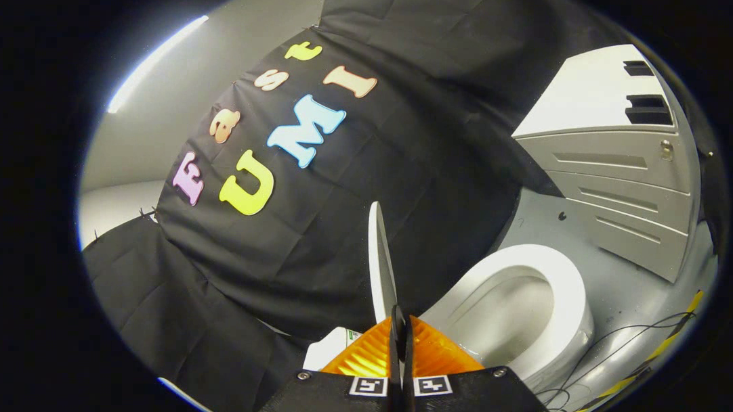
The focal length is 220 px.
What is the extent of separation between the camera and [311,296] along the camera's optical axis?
1003 mm

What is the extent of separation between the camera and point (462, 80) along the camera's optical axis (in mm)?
863

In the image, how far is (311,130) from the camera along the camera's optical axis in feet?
3.437

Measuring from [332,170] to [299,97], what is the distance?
1.773 feet

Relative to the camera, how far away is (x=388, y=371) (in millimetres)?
74

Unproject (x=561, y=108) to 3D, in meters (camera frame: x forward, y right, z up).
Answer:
(0.272, 0.373, 0.245)

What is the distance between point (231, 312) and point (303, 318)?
1.353 feet

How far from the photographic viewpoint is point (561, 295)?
21.1cm

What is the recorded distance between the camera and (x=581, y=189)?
1.099 feet

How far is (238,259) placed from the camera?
0.980m

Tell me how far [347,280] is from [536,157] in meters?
0.971

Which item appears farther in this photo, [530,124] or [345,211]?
[345,211]

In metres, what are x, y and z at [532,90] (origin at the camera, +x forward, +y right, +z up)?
(0.651, 0.690, 0.624)

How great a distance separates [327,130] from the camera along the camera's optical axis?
105.3 centimetres

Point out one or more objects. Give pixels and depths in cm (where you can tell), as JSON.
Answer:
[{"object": "grey floor", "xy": [627, 297]}, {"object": "white toilet seat", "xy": [570, 277], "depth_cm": 21.8}, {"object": "yellow strip", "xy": [666, 342]}, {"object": "open bowl", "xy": [511, 316]}, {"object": "grey drawer cabinet", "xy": [623, 195]}, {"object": "white tank", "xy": [328, 354]}]

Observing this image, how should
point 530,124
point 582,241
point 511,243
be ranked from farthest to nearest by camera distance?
1. point 511,243
2. point 582,241
3. point 530,124

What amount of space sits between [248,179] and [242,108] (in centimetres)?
52.7

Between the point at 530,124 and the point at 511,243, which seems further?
the point at 511,243
